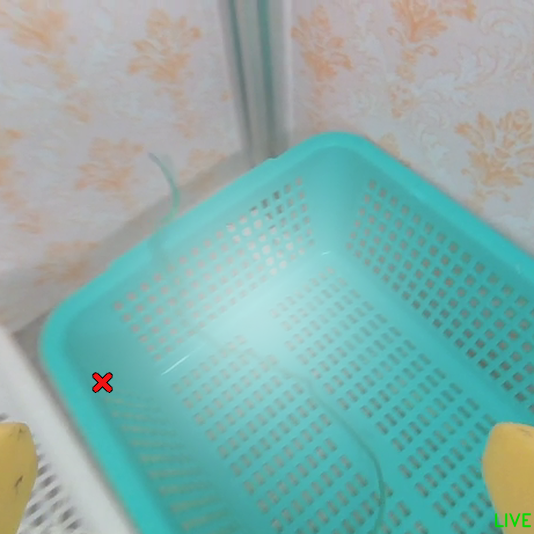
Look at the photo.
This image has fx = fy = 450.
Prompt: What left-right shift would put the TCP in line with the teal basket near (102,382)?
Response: My estimate is 9.7 cm to the left.

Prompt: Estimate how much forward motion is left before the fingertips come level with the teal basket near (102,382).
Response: About 15.2 cm along the axis.

